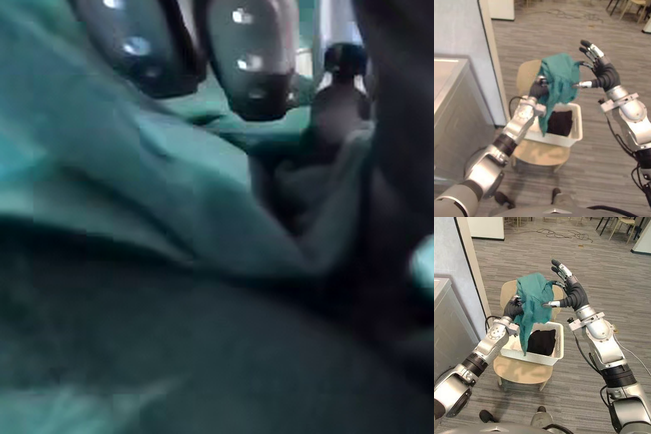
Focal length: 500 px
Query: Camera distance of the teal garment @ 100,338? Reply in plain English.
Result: 65 millimetres or so.
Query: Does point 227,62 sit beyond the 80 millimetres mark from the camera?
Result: yes
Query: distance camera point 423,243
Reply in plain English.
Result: Its depth is about 63 millimetres.
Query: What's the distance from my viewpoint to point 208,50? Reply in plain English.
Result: The depth is 107 millimetres.
